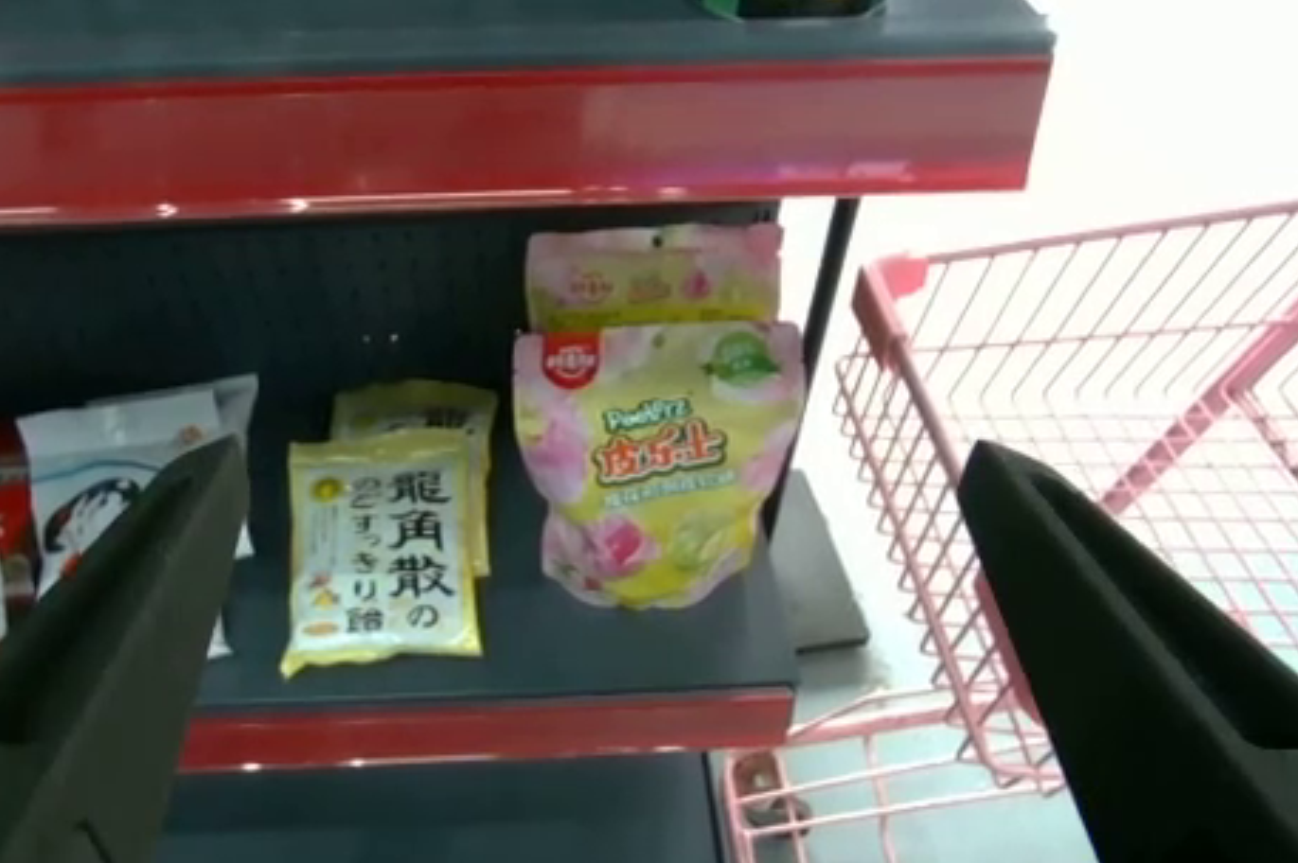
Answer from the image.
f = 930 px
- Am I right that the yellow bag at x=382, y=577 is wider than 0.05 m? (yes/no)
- yes
